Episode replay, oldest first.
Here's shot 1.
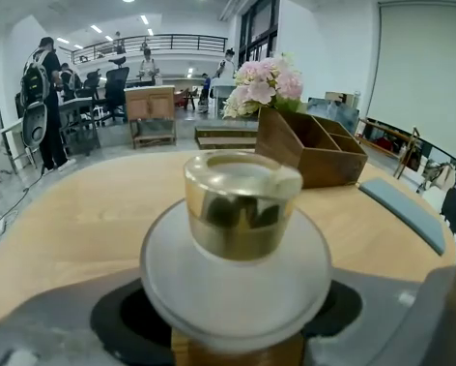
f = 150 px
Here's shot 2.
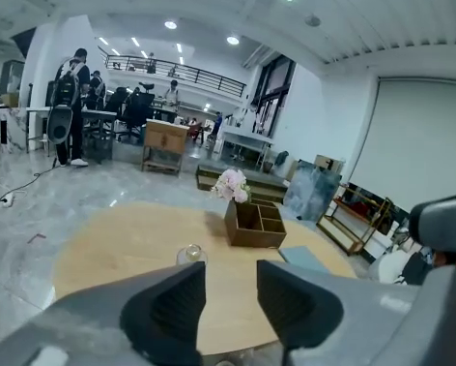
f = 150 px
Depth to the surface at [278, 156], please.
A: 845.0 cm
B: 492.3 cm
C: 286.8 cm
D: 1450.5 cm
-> C
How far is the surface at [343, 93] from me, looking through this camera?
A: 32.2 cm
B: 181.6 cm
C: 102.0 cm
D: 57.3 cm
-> B
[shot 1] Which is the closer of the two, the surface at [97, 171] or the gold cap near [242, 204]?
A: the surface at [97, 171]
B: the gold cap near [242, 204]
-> B
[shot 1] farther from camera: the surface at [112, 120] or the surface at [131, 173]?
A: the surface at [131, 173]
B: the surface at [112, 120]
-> B
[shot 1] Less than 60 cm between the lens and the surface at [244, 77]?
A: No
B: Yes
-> B
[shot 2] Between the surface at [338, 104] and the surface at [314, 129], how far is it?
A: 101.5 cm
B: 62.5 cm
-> B
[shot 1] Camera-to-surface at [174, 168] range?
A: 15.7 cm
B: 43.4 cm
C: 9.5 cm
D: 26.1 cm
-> D
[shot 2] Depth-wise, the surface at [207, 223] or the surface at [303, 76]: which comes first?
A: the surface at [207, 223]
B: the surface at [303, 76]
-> A
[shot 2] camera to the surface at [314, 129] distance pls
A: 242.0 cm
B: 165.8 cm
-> A
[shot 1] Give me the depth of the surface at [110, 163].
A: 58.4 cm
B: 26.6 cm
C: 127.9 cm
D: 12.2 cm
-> B
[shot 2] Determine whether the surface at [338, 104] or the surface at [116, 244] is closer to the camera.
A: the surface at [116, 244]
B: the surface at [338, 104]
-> A
